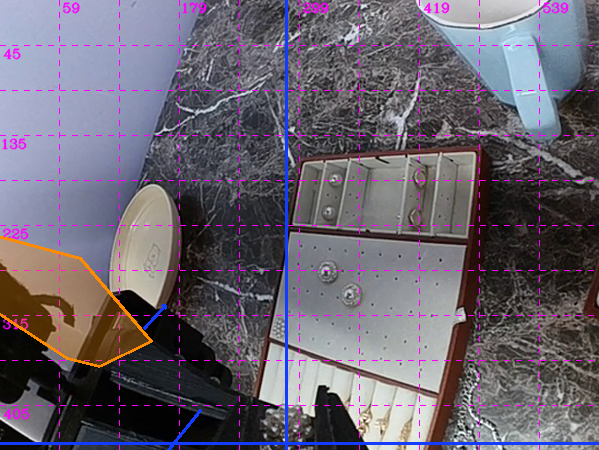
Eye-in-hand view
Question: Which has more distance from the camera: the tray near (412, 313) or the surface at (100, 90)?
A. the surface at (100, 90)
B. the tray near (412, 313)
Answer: A

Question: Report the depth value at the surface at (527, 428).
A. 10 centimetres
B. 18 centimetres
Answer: B

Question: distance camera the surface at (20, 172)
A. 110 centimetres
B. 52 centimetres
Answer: B

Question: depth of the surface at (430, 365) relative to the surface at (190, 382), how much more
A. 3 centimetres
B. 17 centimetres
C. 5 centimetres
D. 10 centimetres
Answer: D

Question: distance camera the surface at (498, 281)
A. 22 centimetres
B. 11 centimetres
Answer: A

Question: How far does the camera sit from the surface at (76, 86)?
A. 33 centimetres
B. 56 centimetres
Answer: B

